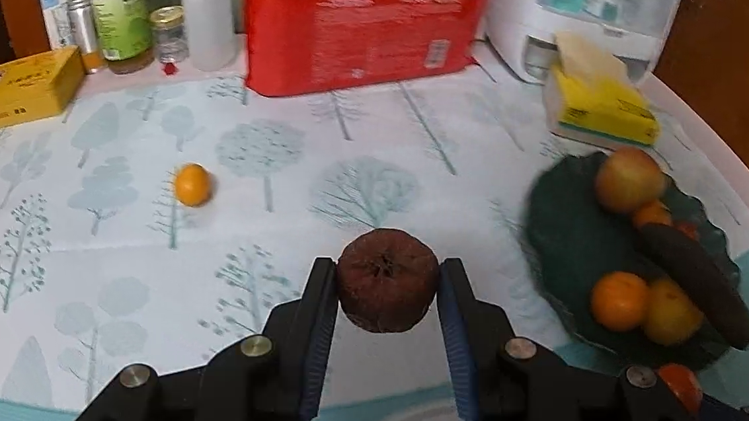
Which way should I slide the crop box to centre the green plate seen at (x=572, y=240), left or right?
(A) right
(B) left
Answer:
(A)
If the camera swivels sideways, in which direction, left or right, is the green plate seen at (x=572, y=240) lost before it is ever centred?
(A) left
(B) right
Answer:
(A)
